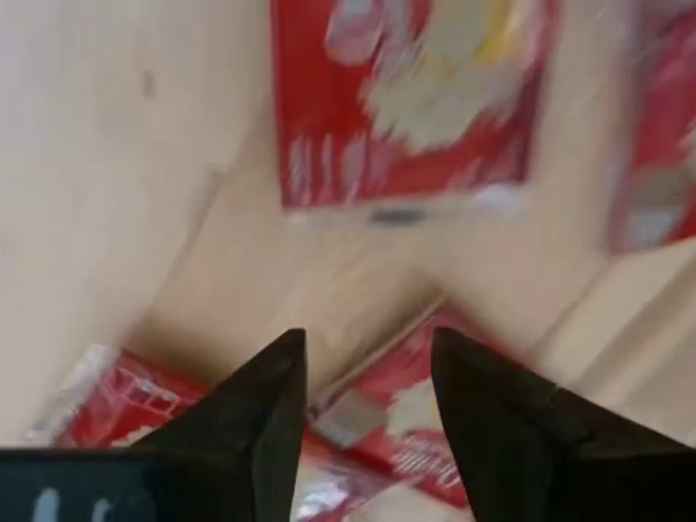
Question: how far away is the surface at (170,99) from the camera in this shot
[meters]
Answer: 0.161 meters.

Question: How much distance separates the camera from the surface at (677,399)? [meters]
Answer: 0.319 meters.

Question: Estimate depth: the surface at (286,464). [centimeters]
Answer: 7.8 centimeters.

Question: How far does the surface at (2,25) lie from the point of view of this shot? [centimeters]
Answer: 13.9 centimeters.

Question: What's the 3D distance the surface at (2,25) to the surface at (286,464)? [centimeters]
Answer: 15.6 centimeters.

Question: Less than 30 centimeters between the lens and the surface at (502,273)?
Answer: Yes.

